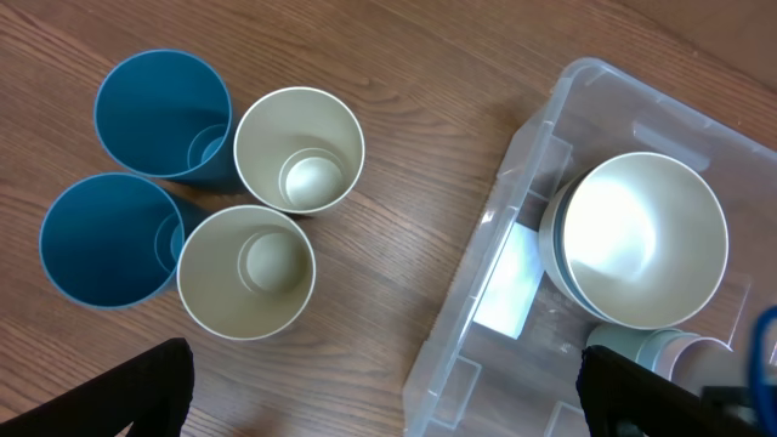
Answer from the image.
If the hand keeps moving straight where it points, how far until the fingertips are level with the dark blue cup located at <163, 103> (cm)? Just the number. 26.3
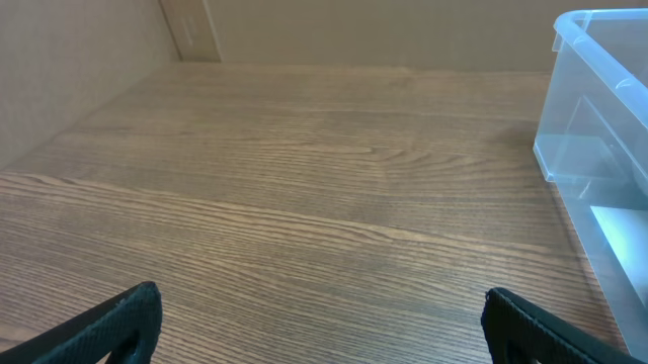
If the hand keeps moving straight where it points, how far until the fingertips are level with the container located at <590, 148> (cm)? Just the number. 16.6
